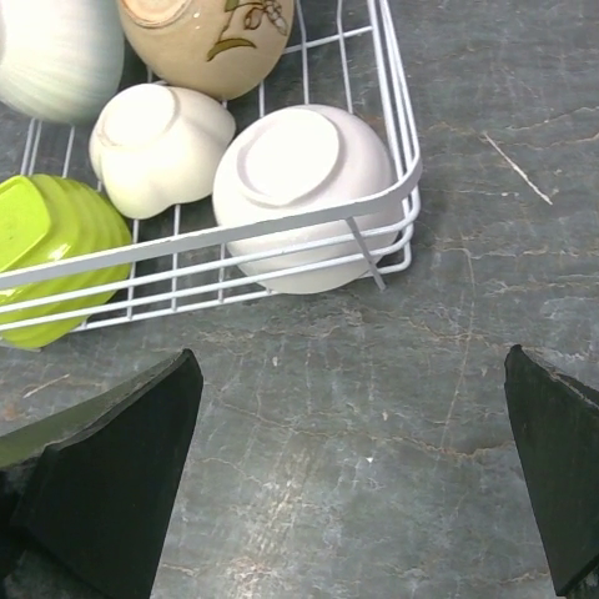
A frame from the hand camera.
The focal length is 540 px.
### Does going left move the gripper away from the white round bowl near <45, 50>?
no

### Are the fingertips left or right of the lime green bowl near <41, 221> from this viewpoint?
right

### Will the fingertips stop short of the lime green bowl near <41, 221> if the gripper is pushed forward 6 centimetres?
yes

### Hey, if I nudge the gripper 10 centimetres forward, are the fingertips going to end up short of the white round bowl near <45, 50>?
yes

